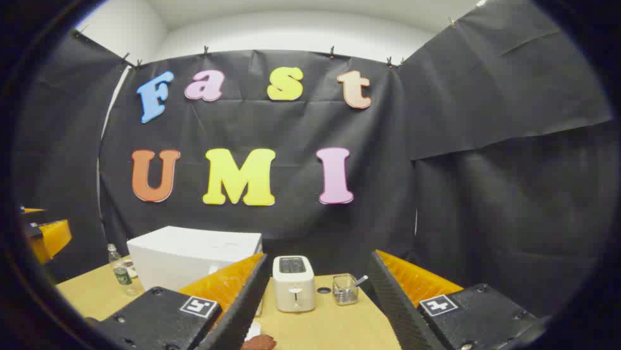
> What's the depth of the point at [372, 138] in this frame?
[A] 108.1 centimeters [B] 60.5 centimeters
A
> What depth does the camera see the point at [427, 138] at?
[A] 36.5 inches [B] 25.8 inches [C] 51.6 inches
A
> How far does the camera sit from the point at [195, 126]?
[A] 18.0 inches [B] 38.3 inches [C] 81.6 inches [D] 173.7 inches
B
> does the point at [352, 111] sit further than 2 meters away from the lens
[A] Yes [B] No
B
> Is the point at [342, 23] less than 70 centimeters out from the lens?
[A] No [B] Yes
A
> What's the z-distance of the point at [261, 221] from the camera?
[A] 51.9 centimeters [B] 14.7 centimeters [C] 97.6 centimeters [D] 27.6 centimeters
C
